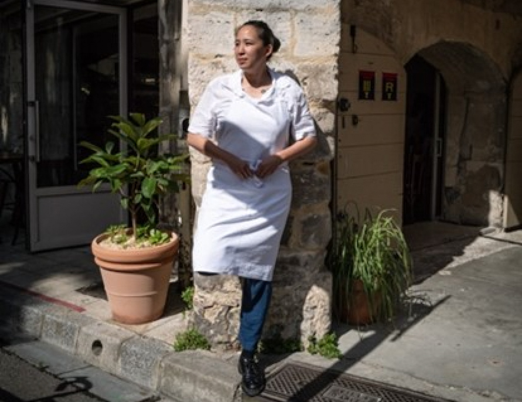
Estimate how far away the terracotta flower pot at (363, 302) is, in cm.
429.7
